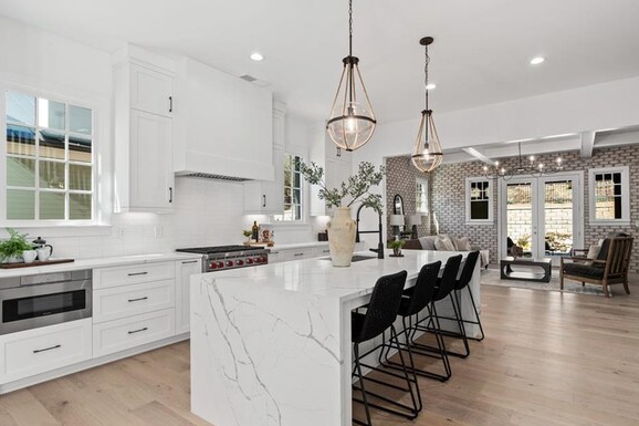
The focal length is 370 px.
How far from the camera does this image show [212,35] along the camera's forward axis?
142 inches

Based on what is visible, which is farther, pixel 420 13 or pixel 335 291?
pixel 420 13

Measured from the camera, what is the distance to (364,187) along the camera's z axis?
2888 millimetres

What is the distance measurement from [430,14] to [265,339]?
2.97 metres

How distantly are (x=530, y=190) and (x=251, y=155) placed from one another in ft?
25.1

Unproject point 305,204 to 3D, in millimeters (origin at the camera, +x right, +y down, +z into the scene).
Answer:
(-231, -147, 6302)

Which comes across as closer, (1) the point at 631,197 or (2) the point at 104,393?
(2) the point at 104,393

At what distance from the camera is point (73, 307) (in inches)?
119

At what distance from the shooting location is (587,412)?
7.47 ft

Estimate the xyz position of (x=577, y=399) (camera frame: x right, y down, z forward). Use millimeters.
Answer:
(1762, 1275, 2434)

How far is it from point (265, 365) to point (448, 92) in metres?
4.49

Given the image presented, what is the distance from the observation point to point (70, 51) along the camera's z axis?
12.0 feet

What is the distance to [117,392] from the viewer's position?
106 inches

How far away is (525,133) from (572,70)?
113 centimetres

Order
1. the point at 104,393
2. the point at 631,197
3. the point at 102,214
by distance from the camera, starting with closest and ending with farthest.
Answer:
1. the point at 104,393
2. the point at 102,214
3. the point at 631,197

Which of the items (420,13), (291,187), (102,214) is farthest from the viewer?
(291,187)

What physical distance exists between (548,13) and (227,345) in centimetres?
373

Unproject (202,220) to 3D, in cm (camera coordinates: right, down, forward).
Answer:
(-147, 10, 470)

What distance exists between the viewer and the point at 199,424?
224cm

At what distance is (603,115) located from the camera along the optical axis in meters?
4.78

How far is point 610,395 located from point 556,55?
339 centimetres

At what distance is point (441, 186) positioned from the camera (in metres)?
10.5

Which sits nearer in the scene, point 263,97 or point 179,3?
point 179,3
